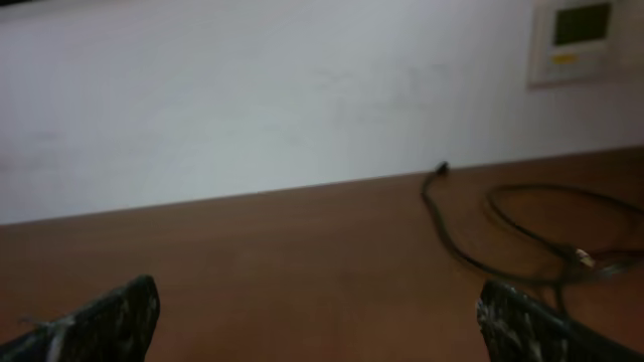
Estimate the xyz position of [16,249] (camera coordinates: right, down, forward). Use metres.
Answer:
(-0.547, 0.127, 0.585)

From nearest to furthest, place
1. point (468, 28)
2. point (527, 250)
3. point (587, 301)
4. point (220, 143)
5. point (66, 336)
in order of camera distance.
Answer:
1. point (66, 336)
2. point (587, 301)
3. point (527, 250)
4. point (468, 28)
5. point (220, 143)

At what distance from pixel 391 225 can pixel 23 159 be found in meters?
0.705

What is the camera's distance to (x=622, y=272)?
33.7 cm

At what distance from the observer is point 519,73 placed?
538 millimetres

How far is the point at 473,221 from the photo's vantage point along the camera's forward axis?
1.495ft

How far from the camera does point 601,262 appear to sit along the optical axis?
1.152ft

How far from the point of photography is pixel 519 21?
0.507 metres

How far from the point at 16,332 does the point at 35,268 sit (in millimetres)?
158

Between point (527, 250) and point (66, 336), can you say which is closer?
point (66, 336)

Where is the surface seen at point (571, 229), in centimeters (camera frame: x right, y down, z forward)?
(31.8, 6.3, 40.9)

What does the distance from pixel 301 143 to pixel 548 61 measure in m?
0.426

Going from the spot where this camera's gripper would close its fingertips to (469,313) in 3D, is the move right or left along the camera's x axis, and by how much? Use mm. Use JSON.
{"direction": "right", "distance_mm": 147}

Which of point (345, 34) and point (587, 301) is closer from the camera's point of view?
point (587, 301)

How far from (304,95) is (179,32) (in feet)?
0.739

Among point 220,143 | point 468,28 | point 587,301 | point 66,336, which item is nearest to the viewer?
point 66,336

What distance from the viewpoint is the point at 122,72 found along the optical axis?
0.557 meters

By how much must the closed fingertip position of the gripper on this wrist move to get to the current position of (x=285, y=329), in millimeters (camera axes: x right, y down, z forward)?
(-35, 119, 240)

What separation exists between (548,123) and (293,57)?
1.509ft

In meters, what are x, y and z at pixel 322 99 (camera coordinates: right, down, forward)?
(0.005, -0.139, 0.565)

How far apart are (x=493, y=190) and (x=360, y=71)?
0.954 feet

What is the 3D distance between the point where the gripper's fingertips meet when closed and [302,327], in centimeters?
26.7

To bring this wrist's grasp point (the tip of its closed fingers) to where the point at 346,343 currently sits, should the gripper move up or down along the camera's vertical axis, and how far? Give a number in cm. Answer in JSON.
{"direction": "down", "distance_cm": 12.1}

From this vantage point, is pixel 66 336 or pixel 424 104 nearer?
pixel 66 336

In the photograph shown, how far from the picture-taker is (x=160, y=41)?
1.756 feet

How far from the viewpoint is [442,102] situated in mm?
561

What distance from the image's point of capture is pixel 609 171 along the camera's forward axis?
528 millimetres
